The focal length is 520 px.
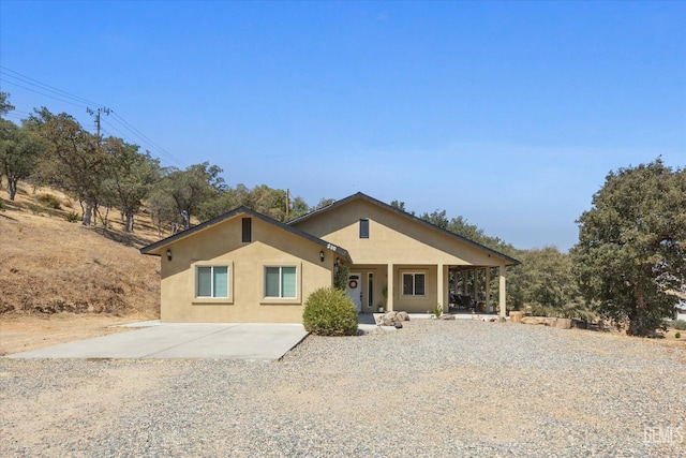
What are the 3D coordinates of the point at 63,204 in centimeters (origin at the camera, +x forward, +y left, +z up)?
(4659, 2516, 222)

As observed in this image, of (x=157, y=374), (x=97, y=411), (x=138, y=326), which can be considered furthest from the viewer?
(x=138, y=326)

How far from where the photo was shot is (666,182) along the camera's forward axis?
19.9 metres

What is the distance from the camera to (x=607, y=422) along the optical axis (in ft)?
21.0

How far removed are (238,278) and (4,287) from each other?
978 cm

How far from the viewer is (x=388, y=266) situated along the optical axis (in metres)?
23.0

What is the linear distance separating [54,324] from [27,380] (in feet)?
37.9

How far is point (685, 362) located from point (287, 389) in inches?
344

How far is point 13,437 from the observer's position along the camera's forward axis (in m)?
5.80

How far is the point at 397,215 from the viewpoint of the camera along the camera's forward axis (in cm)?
2339

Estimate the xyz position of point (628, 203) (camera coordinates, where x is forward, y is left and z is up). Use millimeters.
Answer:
(20828, -11505, 1036)

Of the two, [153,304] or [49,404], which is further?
[153,304]

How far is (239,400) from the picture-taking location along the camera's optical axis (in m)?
7.46

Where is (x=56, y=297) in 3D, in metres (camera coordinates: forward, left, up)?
(21.58, 11.96, -2.86)

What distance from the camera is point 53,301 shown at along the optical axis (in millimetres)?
21203

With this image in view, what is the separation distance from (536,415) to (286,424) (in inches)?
126

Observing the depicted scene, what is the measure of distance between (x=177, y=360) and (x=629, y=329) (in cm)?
1966

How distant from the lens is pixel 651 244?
19406 millimetres

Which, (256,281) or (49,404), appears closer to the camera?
(49,404)

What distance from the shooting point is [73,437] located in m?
5.78

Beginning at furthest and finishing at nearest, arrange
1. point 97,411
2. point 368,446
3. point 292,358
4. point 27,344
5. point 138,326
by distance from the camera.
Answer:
point 138,326 → point 27,344 → point 292,358 → point 97,411 → point 368,446

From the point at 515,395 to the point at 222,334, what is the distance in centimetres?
985
